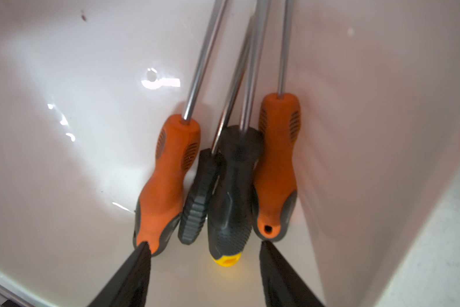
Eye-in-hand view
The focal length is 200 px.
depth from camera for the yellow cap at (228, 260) Roughly 121 mm.
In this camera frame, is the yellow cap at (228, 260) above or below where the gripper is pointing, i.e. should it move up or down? Down.
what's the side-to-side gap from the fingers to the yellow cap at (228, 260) Right: 10 mm.
